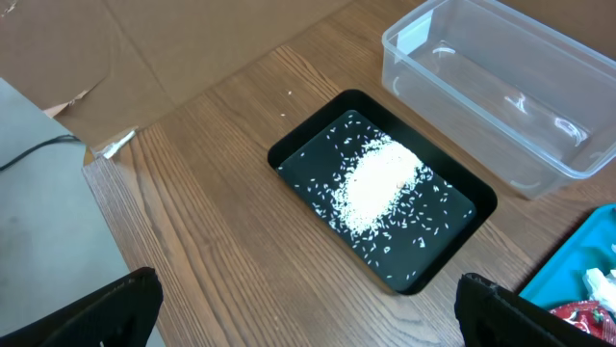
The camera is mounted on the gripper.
Distance and direction, both horizontal and vertical, from the gripper's aim to the teal tray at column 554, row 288? 29.5 centimeters to the right and 21.4 centimeters down
Distance and direction, both horizontal and vertical, from the gripper's aim to the red wrapper? 30.6 centimeters to the right and 21.8 centimeters down
If we only count the gripper's forward direction, how far is the teal tray from the fingertips? 20.3 centimeters
